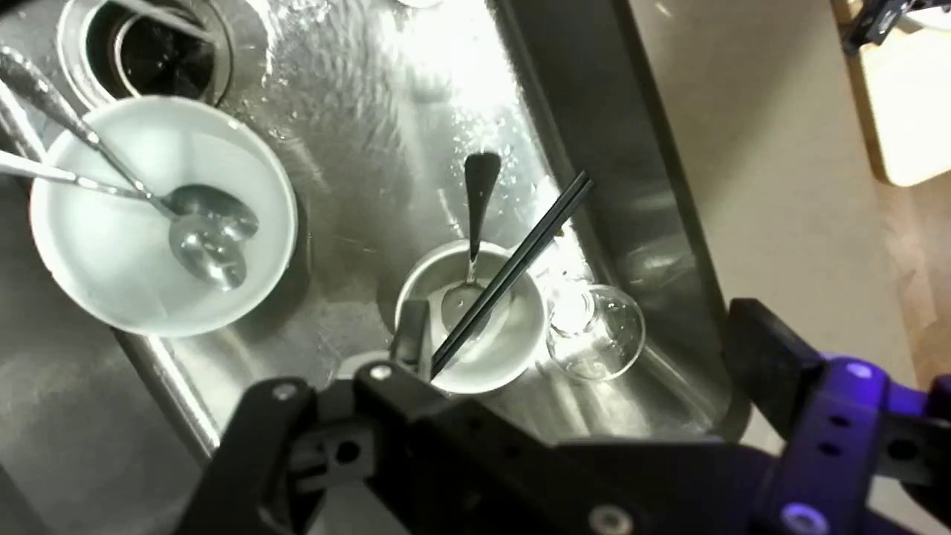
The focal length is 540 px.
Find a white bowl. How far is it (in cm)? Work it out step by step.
Location: (180, 142)
Endpoints: (91, 314), (241, 123)
Size in pixels = sqrt((241 - 91)^2 + (314 - 123)^2) = 243 px
True size: about 16.5 cm
Depth = focal length * true size / size in pixels = 540 * 16.5 / 243 = 36.7 cm
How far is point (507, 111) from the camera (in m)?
0.437
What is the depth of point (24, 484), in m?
0.313
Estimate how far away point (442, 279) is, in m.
0.409
